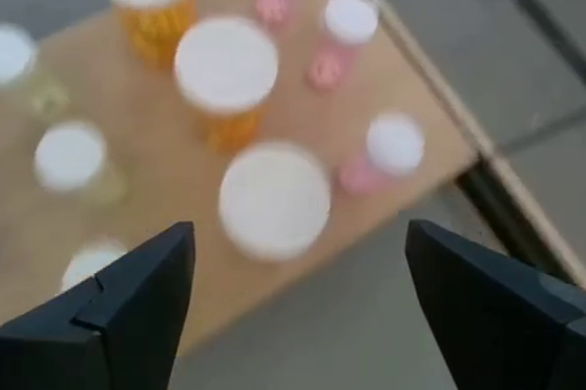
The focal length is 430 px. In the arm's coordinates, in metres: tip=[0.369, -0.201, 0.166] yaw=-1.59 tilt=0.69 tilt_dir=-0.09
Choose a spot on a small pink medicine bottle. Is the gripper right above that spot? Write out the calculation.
Small pink medicine bottle: pixel (387, 161)
Where the gripper would land: (273, 284)
Offset right in the picture ≈ 0.046 m
Offset up in the picture ≈ 0.047 m
Picture right, in the arm's axes = (cos(yaw), sin(yaw)) = (cos(-1.59), sin(-1.59)) = (-0.019, -1.000)
Picture up, in the arm's axes = (-sin(yaw), cos(yaw)) = (1.000, -0.019)
Move = offset right * picture right + offset up * picture up = 0.046 * (-0.019, -1.000) + 0.047 * (1.000, -0.019) = (0.046, -0.047) m
Target = tip + move = (0.369, -0.201) + (0.046, -0.047) = (0.415, -0.248) m
Length of the move = sqrt(0.046^2 + (-0.047)^2) = 0.066 m
Lined up (within 0.02 m)? 0.066 >= 0.02, so no
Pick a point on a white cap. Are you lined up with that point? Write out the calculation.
White cap: pixel (275, 194)
Where the gripper would land: (273, 284)
Offset right in the picture ≈ -0.004 m
Offset up in the picture ≈ 0.031 m
Picture right, in the arm's axes = (cos(yaw), sin(yaw)) = (cos(-1.59), sin(-1.59)) = (-0.019, -1.000)
Picture up, in the arm's axes = (-sin(yaw), cos(yaw)) = (1.000, -0.019)
Move = offset right * picture right + offset up * picture up = -0.004 * (-0.019, -1.000) + 0.031 * (1.000, -0.019) = (0.031, 0.003) m
Target = tip + move = (0.369, -0.201) + (0.031, 0.003) = (0.400, -0.198) m
Length of the move = sqrt(0.031^2 + 0.003^2) = 0.031 m
Lined up (within 0.02 m)? 0.031 >= 0.02, so no
